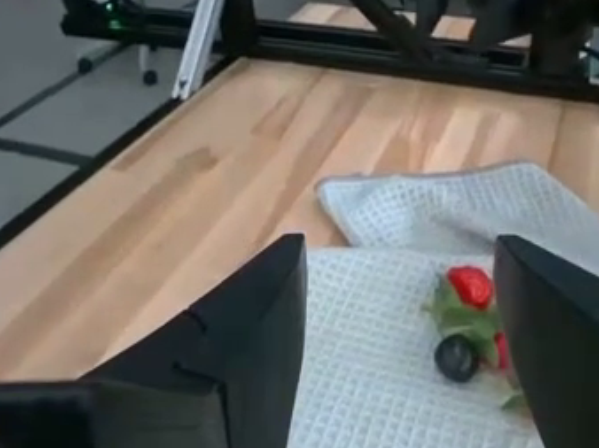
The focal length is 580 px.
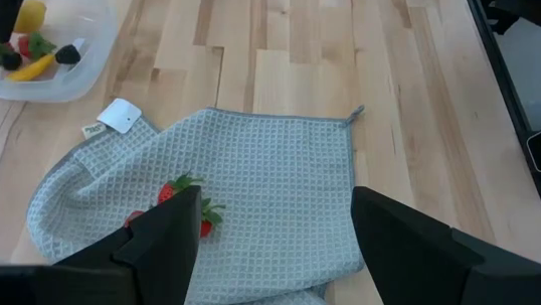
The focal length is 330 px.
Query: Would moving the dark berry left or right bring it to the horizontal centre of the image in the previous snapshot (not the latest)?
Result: left
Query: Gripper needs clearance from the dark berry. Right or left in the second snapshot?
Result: right
